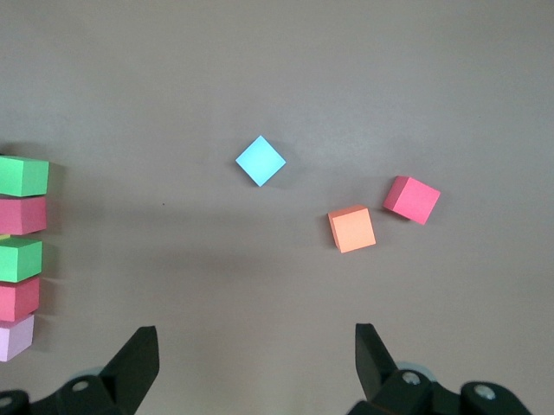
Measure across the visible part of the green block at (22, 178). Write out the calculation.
Actual size ≈ 6.4 cm
Opposite edges: (21, 197), (24, 158)
Apparent size = sqrt((24 - 21)^2 + (197 - 158)^2) = 39 px
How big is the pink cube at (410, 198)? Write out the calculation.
Actual size ≈ 7.6 cm
Opposite edges: (391, 189), (432, 209)
Apparent size = sqrt((432 - 391)^2 + (209 - 189)^2) = 46 px
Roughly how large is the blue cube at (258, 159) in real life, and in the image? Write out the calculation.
Actual size ≈ 6.0 cm
Opposite edges: (247, 147), (273, 174)
Apparent size = sqrt((273 - 247)^2 + (174 - 147)^2) = 37 px
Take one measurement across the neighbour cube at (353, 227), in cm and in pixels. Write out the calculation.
Actual size ≈ 6.7 cm
Opposite edges: (332, 233), (372, 223)
Apparent size = sqrt((372 - 332)^2 + (233 - 223)^2) = 41 px
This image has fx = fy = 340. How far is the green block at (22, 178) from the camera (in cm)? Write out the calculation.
Distance = focal length * actual size / apparent size = 340 * 6.4 / 39 = 55.8 cm
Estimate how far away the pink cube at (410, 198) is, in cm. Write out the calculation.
Distance = focal length * actual size / apparent size = 340 * 7.6 / 46 = 56.2 cm
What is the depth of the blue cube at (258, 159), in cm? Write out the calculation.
Distance = focal length * actual size / apparent size = 340 * 6.0 / 37 = 55.1 cm
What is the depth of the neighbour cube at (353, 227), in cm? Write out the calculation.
Distance = focal length * actual size / apparent size = 340 * 6.7 / 41 = 55.6 cm
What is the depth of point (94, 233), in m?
0.618
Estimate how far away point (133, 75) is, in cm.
58.5
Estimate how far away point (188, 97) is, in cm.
58.9
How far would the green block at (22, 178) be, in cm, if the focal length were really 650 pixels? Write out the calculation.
Distance = focal length * actual size / apparent size = 650 * 6.4 / 39 = 106.7 cm
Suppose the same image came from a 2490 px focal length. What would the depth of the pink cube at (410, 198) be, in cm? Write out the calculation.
Distance = focal length * actual size / apparent size = 2490 * 7.6 / 46 = 411.4 cm
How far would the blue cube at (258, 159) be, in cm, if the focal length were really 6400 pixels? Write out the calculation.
Distance = focal length * actual size / apparent size = 6400 * 6.0 / 37 = 1037.8 cm
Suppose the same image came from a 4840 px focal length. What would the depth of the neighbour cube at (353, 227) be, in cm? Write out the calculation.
Distance = focal length * actual size / apparent size = 4840 * 6.7 / 41 = 790.9 cm
